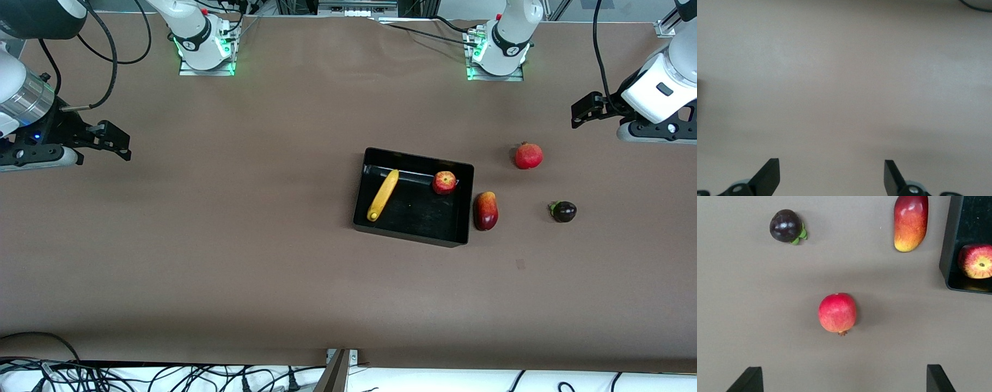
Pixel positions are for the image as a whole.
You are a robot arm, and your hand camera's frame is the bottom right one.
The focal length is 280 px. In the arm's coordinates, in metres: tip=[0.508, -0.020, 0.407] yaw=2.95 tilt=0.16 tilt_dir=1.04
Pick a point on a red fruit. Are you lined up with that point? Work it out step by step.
Red fruit: at (837, 313)
Going straight down, the gripper lands at: (868, 250)
Offset right in the picture ~ -0.059 m
Offset up in the picture ~ -0.110 m
Picture right, in the arm's axes = (cos(yaw), sin(yaw)) = (cos(2.95), sin(2.95)) = (-0.982, 0.190)
Picture up, in the arm's axes = (-sin(yaw), cos(yaw)) = (-0.190, -0.982)
Move = offset right * picture right + offset up * picture up = -0.059 * (-0.982, 0.190) + (-0.110) * (-0.190, -0.982) = (0.079, 0.097) m
Target = tip + move = (0.508, -0.020) + (0.079, 0.097) = (0.587, 0.077) m
Distance to move = sqrt(0.079**2 + 0.097**2) = 0.125 m
Lined up (within 0.02 m)? 0.125 >= 0.02, so no
